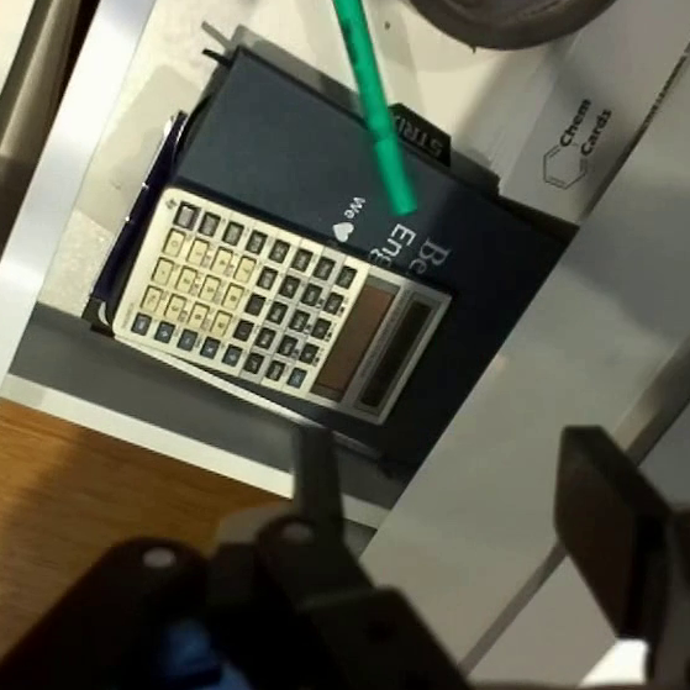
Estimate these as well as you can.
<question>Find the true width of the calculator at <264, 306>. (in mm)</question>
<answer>roughly 72 millimeters</answer>
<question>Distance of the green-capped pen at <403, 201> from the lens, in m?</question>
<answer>roughly 0.371 meters</answer>
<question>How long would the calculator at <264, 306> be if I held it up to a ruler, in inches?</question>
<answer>roughly 5.3 inches</answer>
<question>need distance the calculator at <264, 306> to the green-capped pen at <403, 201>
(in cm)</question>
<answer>roughly 7.4 centimeters</answer>
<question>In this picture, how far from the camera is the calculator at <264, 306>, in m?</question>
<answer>roughly 0.393 meters</answer>
